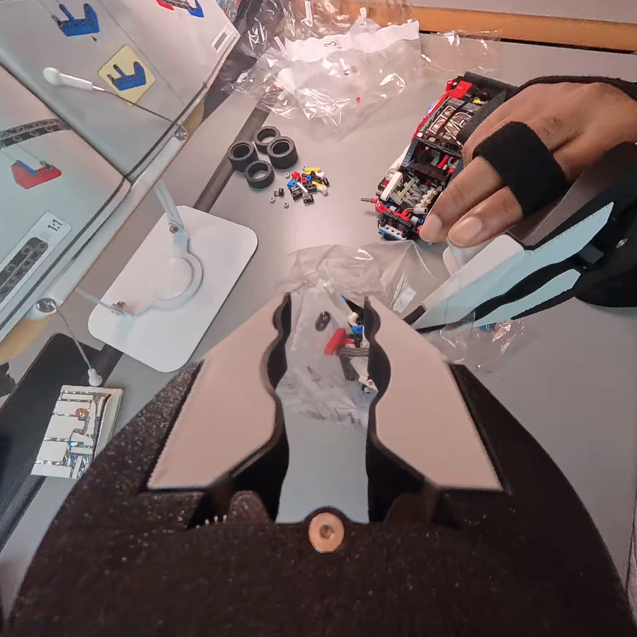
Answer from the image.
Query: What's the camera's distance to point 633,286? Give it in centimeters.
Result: 32.1
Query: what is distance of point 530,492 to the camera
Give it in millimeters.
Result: 58
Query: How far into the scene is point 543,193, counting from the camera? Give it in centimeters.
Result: 14.4
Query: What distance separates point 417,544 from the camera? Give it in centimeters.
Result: 4.8
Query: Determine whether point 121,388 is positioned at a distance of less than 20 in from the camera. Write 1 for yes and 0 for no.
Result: 1
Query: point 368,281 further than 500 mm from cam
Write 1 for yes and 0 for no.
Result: 0
